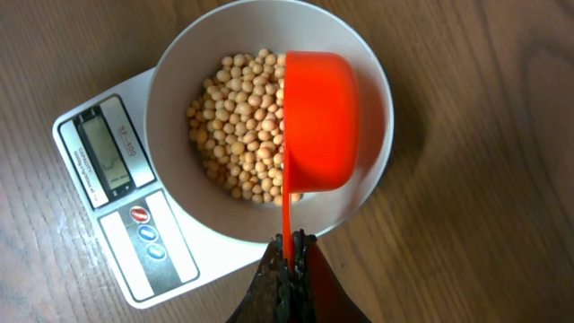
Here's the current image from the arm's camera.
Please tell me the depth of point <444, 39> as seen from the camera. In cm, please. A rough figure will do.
roughly 22 centimetres

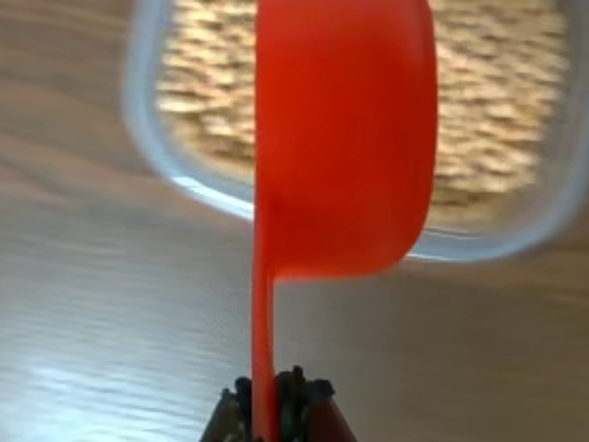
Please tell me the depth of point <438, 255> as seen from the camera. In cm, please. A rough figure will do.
roughly 24 centimetres

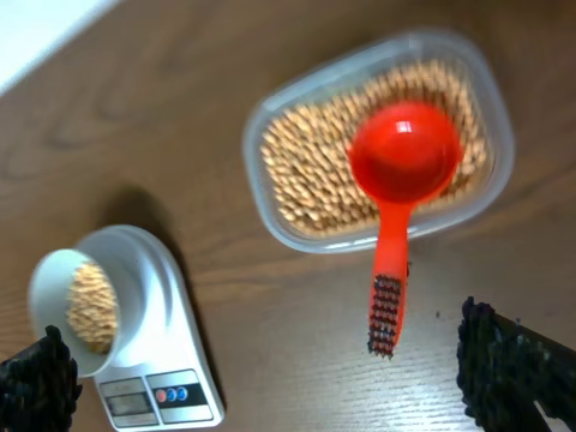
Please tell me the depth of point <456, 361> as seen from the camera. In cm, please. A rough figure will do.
roughly 9 centimetres

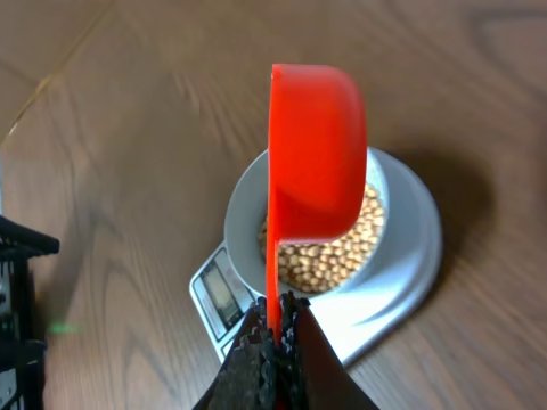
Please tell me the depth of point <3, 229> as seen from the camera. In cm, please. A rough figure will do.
roughly 27 centimetres

